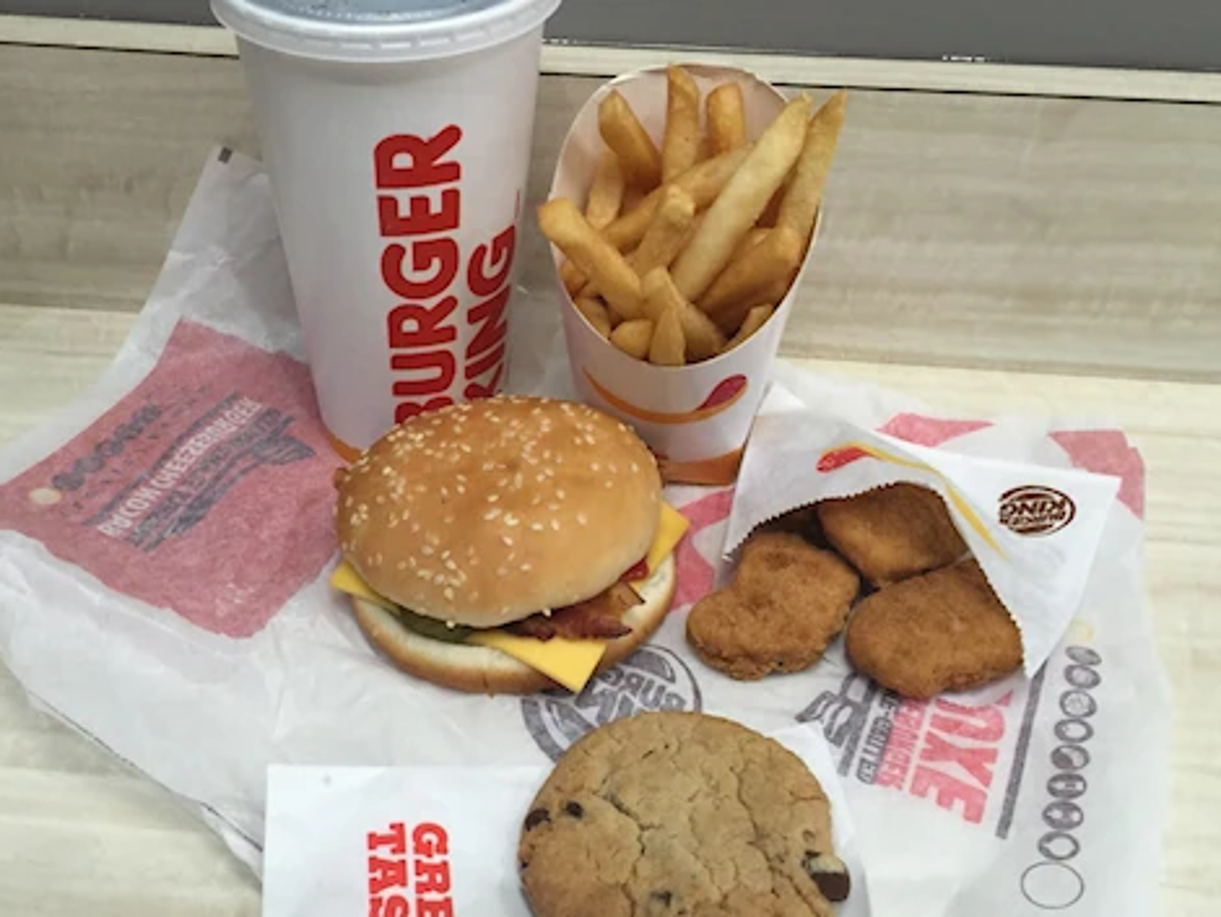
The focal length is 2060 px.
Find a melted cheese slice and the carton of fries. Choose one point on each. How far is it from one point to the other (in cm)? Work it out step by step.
Melted cheese slice: pixel (531, 648), depth ≈ 60.8 cm
Carton of fries: pixel (684, 253), depth ≈ 62.6 cm
Difference across the image ≈ 12.7 cm
Depth difference = 62.6 - 60.8 = 1.8 cm
Distance = √(difference across the image² + depth difference²) = √(12.7² + 1.8²) = 12.8 cm
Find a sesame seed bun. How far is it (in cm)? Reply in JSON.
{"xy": [500, 510], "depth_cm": 61.2}
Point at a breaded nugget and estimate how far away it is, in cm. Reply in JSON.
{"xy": [933, 635], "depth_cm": 60.7}
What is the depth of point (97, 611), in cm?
61.3
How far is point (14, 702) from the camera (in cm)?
61.2
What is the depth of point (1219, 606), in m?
0.636
